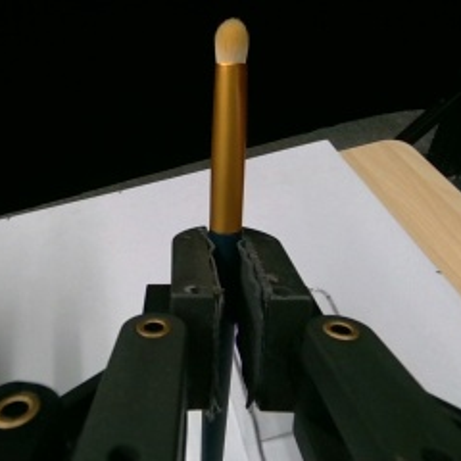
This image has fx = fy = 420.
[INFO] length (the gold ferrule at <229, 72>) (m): 0.036
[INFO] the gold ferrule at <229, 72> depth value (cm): 8.6
